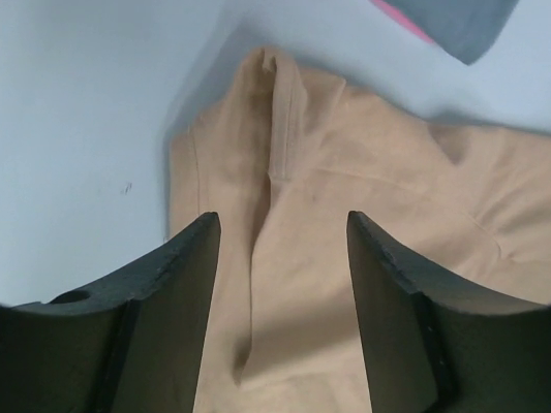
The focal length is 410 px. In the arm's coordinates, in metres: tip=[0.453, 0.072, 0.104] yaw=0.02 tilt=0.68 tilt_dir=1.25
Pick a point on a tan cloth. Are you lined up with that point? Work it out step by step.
Tan cloth: at (509, 208)
Spot straight below the gripper: (243, 169)
Offset right in the image ≈ 0.198 m
Offset up in the image ≈ -0.044 m
Image right, in the arm's axes = (cos(yaw), sin(yaw)) = (cos(0.02), sin(0.02)) = (1.000, 0.020)
Image up, in the arm's axes = (-sin(yaw), cos(yaw)) = (-0.020, 1.000)
Move = offset right * image right + offset up * image up = 0.198 * (1.000, 0.020) + (-0.044) * (-0.020, 1.000) = (0.199, -0.040) m
Goal = tip + move = (0.453, 0.072) + (0.199, -0.040) = (0.652, 0.032) m
Length of the move = sqrt(0.199^2 + (-0.040)^2) = 0.203 m
Lined up (within 0.02 m)? 0.203 >= 0.02, so no
